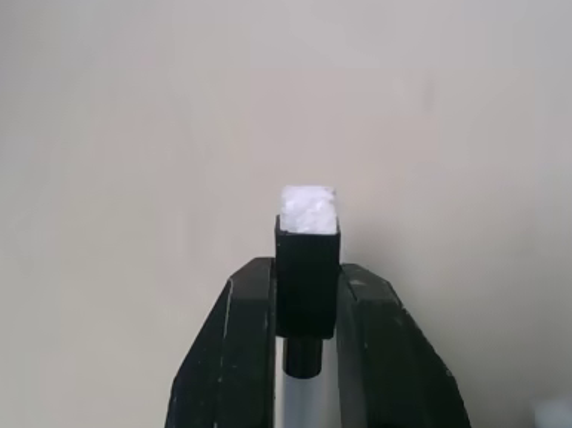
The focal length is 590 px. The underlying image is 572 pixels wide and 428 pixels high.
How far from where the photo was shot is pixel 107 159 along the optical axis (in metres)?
0.186

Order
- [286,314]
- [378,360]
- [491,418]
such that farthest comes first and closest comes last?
[491,418]
[286,314]
[378,360]

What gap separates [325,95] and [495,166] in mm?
54

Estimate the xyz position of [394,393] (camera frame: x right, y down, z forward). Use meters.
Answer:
(0.016, 0.026, 0.085)

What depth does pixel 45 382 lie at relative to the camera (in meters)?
0.183

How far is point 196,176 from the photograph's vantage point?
0.183m

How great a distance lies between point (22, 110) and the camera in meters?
0.190

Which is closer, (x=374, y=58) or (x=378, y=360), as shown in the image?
(x=378, y=360)

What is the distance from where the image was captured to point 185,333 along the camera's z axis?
0.180m

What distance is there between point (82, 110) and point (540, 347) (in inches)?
6.20

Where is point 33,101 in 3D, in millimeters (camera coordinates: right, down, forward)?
(-84, -38, 190)

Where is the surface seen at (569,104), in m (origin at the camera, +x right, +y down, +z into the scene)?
(0.081, -0.031, 0.174)

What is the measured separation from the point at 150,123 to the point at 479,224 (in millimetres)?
105

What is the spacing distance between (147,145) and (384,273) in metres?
0.084

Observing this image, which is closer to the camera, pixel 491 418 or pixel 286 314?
pixel 286 314

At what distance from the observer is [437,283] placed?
0.174 meters

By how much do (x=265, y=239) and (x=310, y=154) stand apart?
29 millimetres

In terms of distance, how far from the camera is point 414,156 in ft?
0.581

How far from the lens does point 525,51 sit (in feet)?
0.578

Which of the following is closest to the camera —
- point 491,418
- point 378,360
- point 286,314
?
point 378,360

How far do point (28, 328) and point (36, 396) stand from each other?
0.073 ft

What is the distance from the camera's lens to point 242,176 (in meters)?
0.182

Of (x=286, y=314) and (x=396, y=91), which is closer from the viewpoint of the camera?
(x=286, y=314)
